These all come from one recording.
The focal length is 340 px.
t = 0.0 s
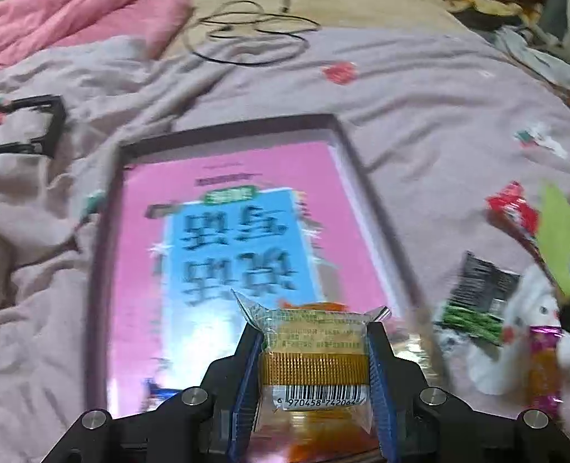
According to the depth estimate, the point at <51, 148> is 0.308 meters from the camera.
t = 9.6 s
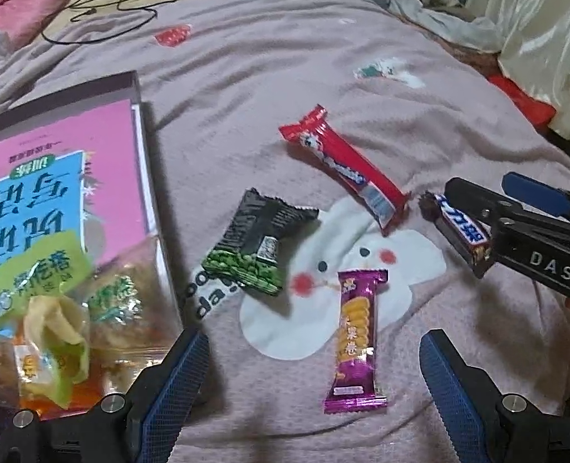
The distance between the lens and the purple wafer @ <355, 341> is 0.176 meters.
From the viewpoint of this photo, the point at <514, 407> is 0.063 meters away.
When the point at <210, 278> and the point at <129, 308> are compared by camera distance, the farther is the point at <210, 278>.
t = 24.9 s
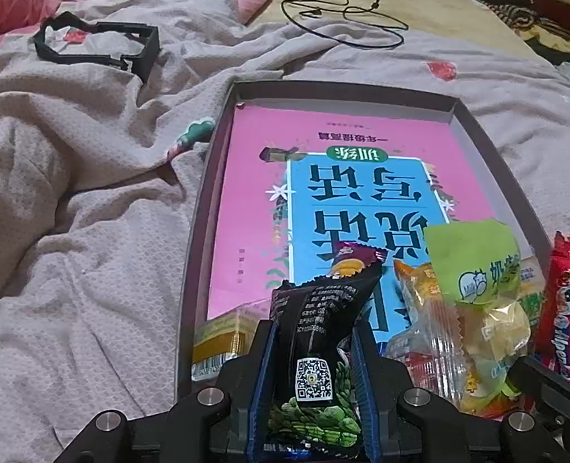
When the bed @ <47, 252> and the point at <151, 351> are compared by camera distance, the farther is the bed @ <47, 252>.
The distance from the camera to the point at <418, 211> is 0.233 meters.
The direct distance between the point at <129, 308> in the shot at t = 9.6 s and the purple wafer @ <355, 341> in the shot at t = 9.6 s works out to 0.119 meters.
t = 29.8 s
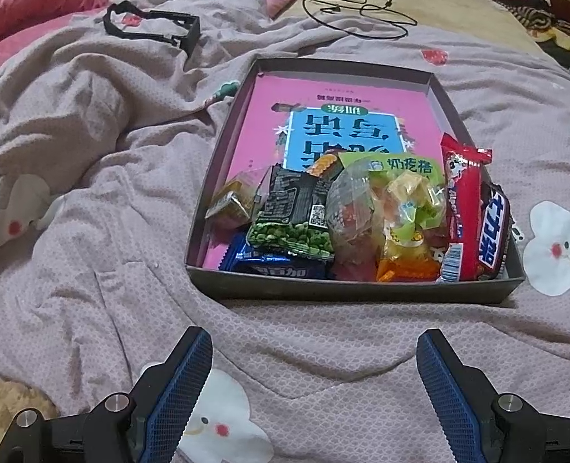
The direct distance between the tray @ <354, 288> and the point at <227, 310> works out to 0.078 meters.
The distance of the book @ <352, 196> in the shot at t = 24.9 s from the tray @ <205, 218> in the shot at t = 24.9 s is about 0.104 meters.
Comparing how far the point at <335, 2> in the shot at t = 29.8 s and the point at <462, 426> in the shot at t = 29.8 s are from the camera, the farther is the point at <335, 2> in the shot at t = 29.8 s.
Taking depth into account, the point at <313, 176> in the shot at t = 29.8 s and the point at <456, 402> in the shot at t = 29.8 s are 0.166 meters apart.
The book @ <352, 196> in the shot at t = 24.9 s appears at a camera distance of 0.241 meters.
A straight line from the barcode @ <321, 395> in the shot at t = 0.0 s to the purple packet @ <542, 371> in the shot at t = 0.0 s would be 0.211 meters long.
